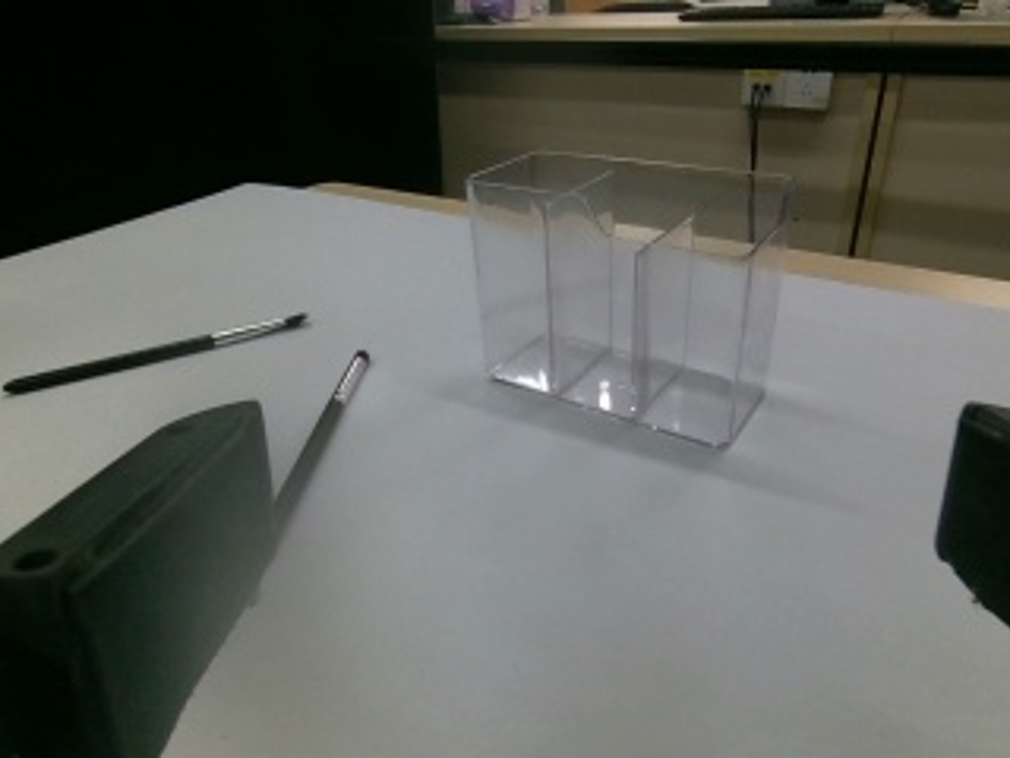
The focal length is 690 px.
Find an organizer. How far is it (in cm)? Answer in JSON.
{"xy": [629, 247], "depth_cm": 26.6}
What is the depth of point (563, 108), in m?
1.630
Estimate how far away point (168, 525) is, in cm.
6.7
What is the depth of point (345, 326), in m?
0.406
